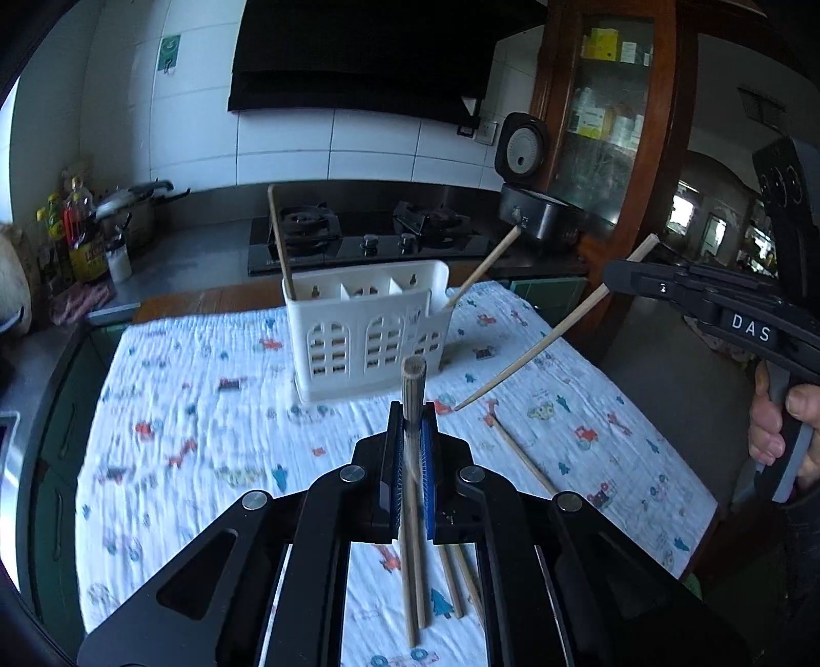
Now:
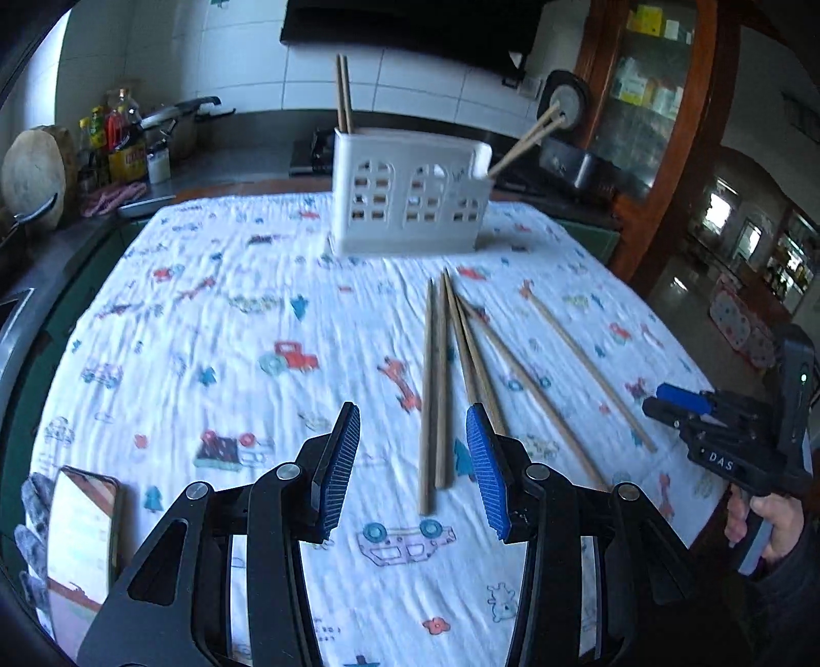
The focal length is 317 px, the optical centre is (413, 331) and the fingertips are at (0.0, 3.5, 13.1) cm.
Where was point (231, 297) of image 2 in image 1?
[216, 467]
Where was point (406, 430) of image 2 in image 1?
[390, 587]
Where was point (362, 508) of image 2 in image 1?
[366, 648]
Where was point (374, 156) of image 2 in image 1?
[326, 319]
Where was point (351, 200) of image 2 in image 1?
[310, 360]
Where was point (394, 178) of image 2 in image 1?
[349, 335]
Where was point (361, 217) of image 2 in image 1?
[322, 372]
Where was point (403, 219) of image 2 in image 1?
[364, 367]
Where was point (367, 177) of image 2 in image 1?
[322, 339]
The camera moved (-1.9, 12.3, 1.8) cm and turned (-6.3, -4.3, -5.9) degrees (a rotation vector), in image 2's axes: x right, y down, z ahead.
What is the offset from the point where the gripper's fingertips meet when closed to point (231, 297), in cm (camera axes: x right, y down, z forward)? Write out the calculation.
Match in image 1: (216, 467)
Lens distortion: too large to triangulate
Depth ≈ 27.0 cm
Right of the camera ≈ -17.7 cm
Down from the camera ≈ -3.3 cm
Offset = (right, down, depth) - fingertips = (-17.7, -3.3, 27.0) - (0.0, 3.5, 13.1) = (-17.7, -6.8, 13.9) cm
Between the fingers? no
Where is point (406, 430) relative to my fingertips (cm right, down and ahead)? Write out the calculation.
Match in image 1: (390, 587)
Lens distortion: too large to triangulate
Depth ≈ 20.7 cm
Right of the camera ≈ -0.5 cm
Down from the camera ≈ 6.7 cm
Offset = (right, down, depth) - fingertips = (-0.5, 6.7, 20.7) - (0.0, 3.5, 13.1) = (-0.5, 3.2, 7.6) cm
Between the fingers? no
